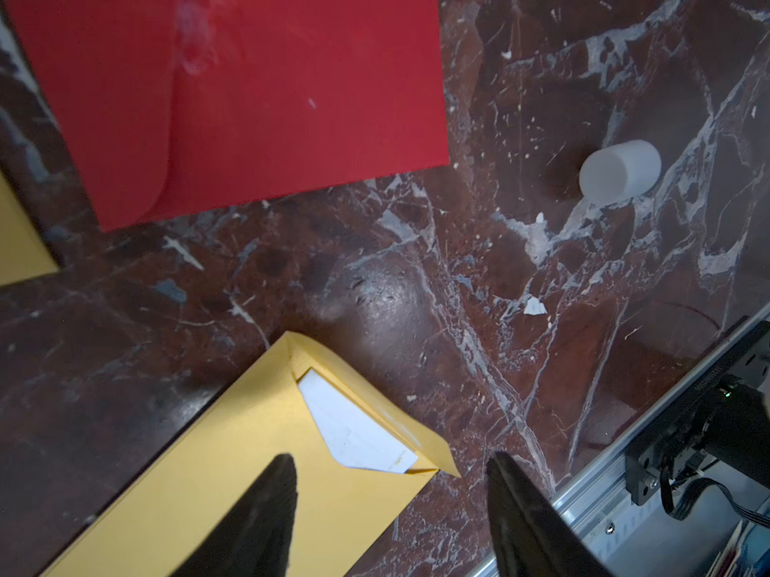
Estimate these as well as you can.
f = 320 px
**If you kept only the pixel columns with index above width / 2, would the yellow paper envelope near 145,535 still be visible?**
no

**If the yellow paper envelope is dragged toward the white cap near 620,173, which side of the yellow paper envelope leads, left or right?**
right

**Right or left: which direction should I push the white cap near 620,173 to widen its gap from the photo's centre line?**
right

